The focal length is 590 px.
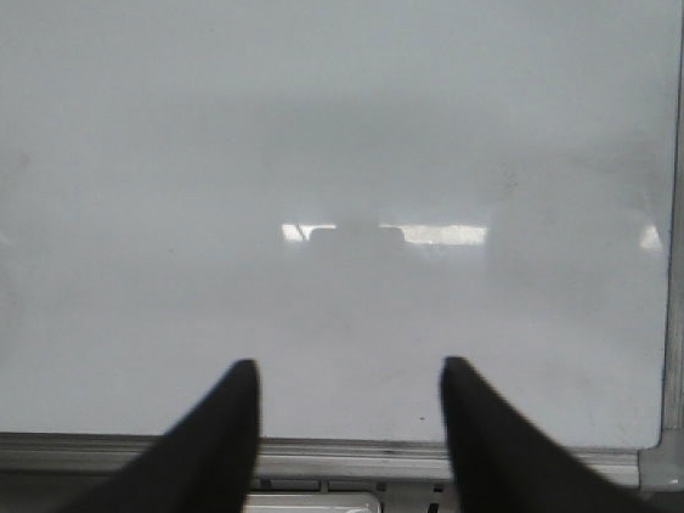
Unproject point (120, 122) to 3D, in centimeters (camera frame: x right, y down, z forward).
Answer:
(-10.5, -6.4, 28.4)

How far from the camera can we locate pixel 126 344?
0.976 ft

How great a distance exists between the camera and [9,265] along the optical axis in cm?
29.4

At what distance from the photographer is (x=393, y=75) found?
0.278 metres

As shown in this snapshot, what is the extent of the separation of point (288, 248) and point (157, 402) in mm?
101

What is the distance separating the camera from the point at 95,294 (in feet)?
0.968

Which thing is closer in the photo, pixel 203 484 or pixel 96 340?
pixel 203 484

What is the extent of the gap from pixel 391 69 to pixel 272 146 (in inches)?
2.64

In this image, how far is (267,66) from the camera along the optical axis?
28.0 centimetres

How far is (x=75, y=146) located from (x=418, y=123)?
0.535 ft

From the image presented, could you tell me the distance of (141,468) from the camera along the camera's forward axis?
0.078 metres

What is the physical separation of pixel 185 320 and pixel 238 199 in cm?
6.5

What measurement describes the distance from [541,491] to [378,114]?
230 mm

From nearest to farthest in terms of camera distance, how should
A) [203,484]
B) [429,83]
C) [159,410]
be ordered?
[203,484] < [429,83] < [159,410]

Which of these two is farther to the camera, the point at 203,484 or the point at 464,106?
the point at 464,106

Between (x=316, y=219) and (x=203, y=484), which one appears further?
(x=316, y=219)

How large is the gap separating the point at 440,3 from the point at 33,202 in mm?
215

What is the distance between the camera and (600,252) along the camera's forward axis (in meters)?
0.285

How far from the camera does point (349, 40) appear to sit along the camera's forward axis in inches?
10.91

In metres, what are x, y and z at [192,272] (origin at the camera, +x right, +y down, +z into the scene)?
(-0.073, 0.008, 0.292)

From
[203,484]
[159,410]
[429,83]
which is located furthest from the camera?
[159,410]

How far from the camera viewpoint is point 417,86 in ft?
0.914

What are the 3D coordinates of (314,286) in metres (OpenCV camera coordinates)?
(-0.014, 0.015, 0.292)
